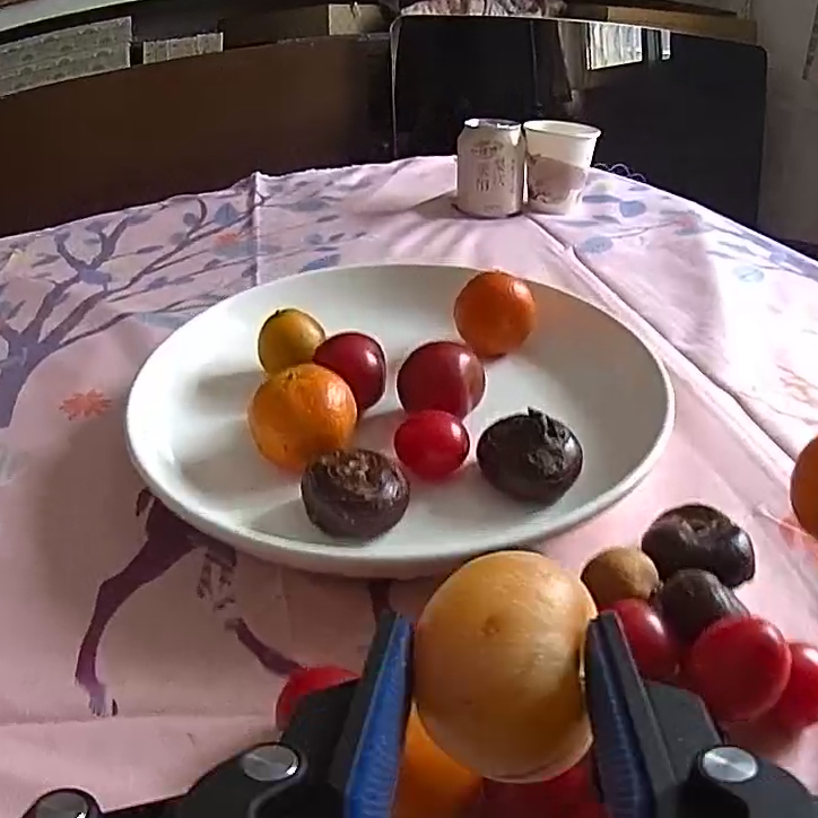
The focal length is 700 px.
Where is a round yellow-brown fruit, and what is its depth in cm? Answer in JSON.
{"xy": [504, 663], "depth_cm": 10.9}
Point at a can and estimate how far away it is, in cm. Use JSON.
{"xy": [490, 167], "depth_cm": 60.8}
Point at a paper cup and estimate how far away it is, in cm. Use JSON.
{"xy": [560, 164], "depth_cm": 61.7}
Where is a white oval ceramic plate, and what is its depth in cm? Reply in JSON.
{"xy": [620, 379], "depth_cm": 34.9}
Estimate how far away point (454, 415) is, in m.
0.318
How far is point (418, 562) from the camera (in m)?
0.224
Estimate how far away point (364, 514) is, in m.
0.259
